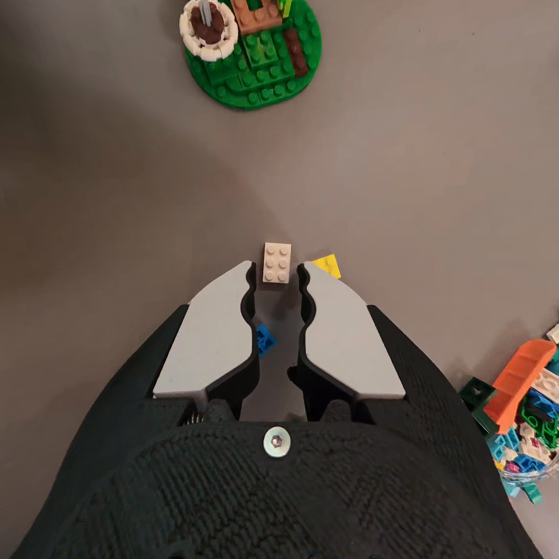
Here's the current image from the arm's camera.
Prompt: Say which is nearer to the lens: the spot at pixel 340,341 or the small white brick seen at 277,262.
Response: Closer: the spot at pixel 340,341

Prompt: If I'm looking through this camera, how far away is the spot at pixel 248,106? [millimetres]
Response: Around 138 mm.

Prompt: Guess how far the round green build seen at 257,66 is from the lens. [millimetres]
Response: It's roughly 131 mm from the lens.

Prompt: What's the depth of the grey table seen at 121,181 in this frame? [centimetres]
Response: About 13.8 cm from the camera.

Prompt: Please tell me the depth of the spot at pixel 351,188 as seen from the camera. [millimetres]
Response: That's 151 mm.

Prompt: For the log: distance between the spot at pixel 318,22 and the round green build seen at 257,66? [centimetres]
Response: 5.1 cm or so.

